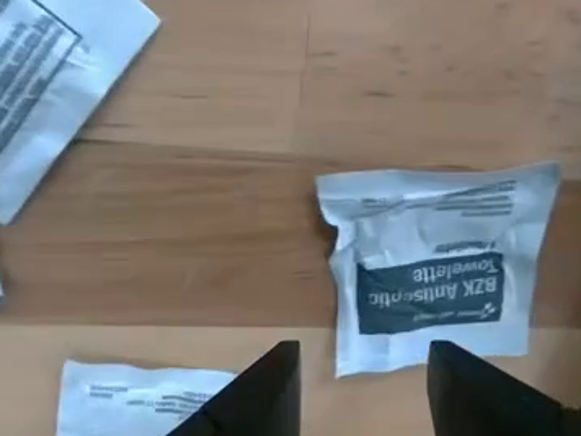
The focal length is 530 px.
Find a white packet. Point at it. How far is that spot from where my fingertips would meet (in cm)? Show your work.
Where the fingertips would meet: at (372, 361), depth ≈ 10.9 cm
White packet: at (439, 229), depth ≈ 11.7 cm
Ahead = object depth − fingertip depth = 11.7 − 10.9 = 0.8 cm
Right of the fingertips ≈ 1.6 cm
Down from the fingertips ≈ -2.8 cm
Total distance = √(ahead² + right² + down²) = √(0.8² + 1.6² + (-2.8)²) = 3.3 cm
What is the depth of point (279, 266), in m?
0.12
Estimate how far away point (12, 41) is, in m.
0.08
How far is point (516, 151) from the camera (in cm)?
11.1
